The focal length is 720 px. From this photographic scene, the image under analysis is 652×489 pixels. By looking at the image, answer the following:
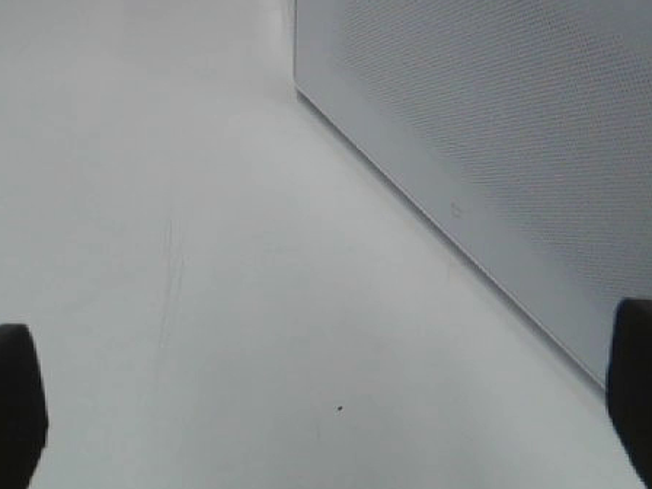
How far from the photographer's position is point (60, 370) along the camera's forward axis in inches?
16.32

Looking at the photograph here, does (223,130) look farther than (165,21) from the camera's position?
No

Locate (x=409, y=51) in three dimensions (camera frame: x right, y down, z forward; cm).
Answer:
(4.8, -11.0, 40.4)

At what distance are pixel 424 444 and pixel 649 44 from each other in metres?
0.234

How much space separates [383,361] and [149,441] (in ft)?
0.447

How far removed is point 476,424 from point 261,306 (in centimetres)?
14.2

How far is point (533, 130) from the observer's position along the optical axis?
35.1 cm

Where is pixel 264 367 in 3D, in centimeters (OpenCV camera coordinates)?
(-3.6, 7.0, 42.1)

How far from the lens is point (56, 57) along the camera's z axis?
0.571 m

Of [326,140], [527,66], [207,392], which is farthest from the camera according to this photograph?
[326,140]

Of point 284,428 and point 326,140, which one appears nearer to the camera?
point 284,428

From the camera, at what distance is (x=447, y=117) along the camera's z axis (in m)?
0.404

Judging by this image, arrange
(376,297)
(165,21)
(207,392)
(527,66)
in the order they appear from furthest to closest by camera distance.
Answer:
(165,21)
(376,297)
(207,392)
(527,66)

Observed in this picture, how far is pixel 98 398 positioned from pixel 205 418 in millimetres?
61

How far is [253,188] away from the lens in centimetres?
49.9

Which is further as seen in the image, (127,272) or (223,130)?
(223,130)

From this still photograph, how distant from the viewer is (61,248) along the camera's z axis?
18.22 inches

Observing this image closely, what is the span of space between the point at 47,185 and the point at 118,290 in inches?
4.08

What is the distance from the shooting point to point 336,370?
0.422 m

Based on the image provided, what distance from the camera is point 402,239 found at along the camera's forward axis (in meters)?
0.479

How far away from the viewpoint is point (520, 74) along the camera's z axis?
340mm

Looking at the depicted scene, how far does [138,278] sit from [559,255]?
0.251 metres

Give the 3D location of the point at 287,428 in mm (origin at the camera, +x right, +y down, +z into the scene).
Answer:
(-21, 99, 400)
